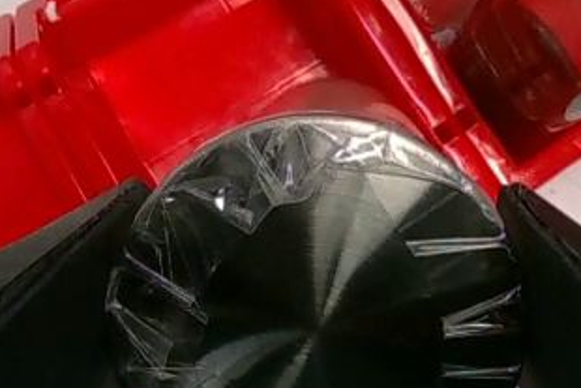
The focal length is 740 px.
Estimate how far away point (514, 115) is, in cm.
27.0
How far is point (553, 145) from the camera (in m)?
0.272
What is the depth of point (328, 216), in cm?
10.5
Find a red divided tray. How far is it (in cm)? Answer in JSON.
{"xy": [190, 15], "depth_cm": 33.7}
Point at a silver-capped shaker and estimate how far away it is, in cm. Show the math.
Position in the image: (321, 342)
Edge pixels: (116, 350), (519, 283)
Apparent size = sqrt((519 - 116)^2 + (350 - 283)^2) = 409 px
Actual size ≈ 6.1 cm
Distance from the camera = focal length * actual size / apparent size = 740 * 6.1 / 409 = 11.0 cm
